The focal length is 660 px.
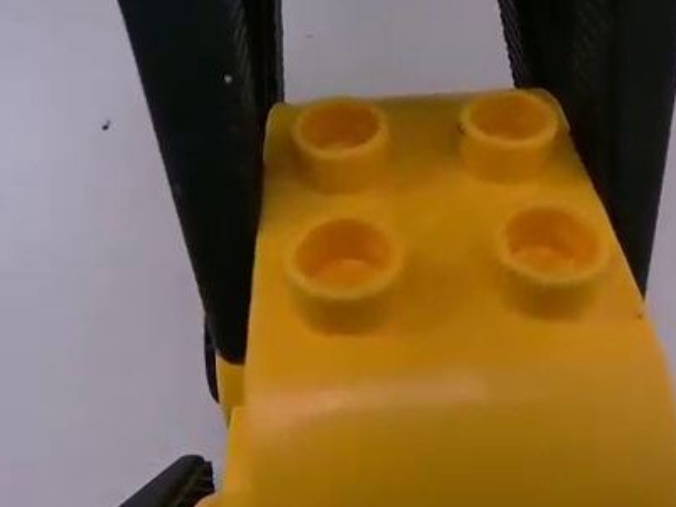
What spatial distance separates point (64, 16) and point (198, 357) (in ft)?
0.419

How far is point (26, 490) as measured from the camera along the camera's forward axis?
110 millimetres

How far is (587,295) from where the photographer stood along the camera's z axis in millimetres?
54

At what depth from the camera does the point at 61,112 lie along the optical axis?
171 mm

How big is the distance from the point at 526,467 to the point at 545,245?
20 millimetres

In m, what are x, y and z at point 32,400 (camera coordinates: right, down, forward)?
(-0.052, 0.025, 0.120)

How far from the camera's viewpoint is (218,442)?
113 mm

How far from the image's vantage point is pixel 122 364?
124 millimetres

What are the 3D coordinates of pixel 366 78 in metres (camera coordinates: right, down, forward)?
(0.008, -0.047, 0.177)

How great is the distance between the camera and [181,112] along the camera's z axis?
6.0cm

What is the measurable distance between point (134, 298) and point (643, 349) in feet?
0.340

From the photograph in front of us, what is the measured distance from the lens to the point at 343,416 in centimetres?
5.2

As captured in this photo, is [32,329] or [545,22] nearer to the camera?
[545,22]

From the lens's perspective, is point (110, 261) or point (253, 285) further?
point (110, 261)

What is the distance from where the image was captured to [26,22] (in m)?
0.197

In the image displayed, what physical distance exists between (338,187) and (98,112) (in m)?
0.124

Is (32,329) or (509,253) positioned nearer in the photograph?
(509,253)
